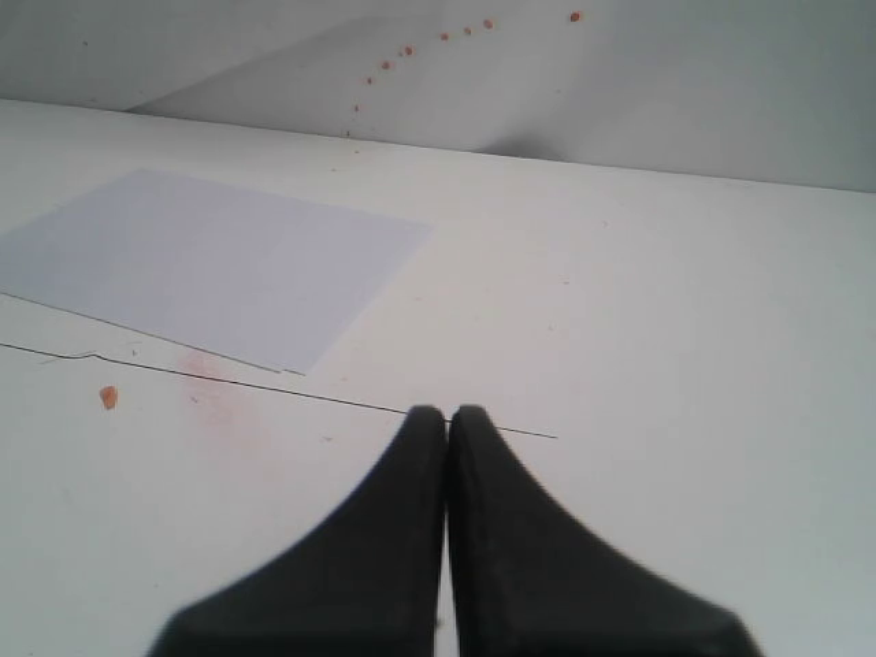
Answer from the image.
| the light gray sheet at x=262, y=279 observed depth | 49.3 cm |
